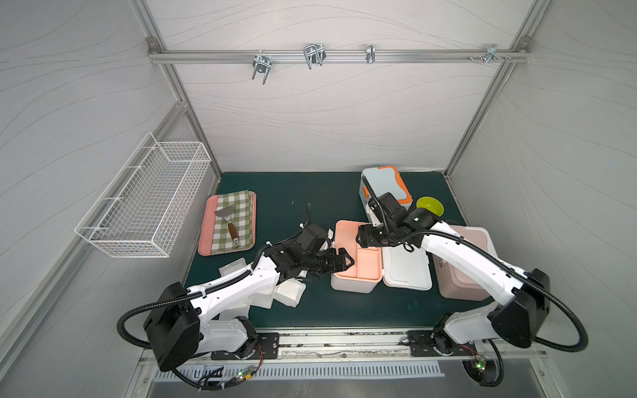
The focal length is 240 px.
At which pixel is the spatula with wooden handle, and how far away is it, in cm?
(229, 210), 108.2 cm
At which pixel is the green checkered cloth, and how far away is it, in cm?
(242, 218), 105.0 cm
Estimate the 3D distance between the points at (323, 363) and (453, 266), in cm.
50.4
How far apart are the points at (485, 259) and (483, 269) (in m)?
0.023
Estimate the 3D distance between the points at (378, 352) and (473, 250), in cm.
47.6
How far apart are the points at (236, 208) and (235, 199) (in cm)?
5.4
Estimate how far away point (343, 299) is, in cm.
84.5
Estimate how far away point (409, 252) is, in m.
0.624
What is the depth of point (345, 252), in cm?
71.4
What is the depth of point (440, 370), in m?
0.716
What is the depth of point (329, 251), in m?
0.704
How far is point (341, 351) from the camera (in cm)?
74.5
